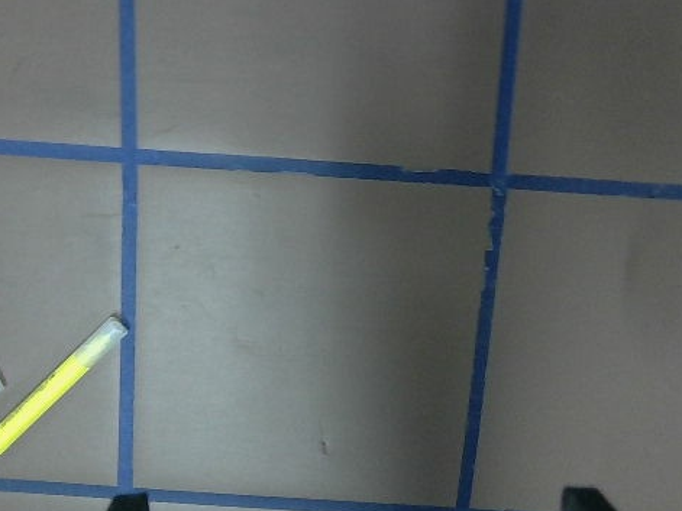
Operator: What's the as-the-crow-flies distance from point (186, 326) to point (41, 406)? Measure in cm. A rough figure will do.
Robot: 11 cm
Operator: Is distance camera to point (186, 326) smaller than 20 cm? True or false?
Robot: false
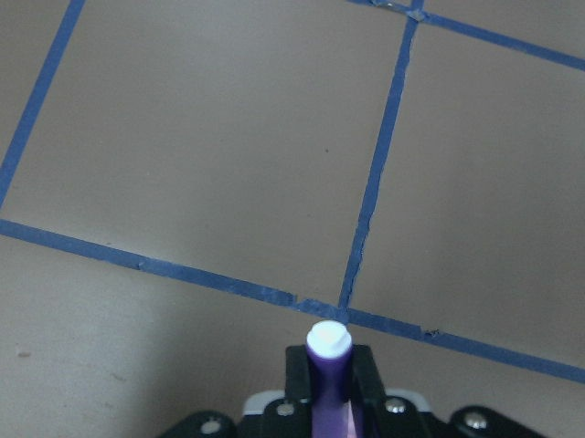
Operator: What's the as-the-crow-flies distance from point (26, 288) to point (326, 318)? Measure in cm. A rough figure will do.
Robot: 20 cm
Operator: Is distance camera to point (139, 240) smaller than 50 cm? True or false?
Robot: true
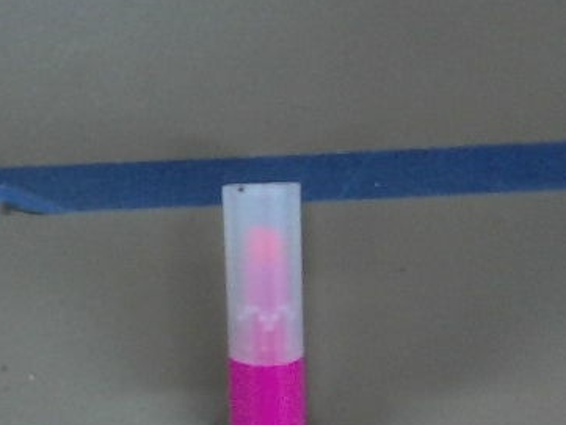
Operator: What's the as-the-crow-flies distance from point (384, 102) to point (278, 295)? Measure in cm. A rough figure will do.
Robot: 5 cm
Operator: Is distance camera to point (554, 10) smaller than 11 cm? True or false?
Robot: false
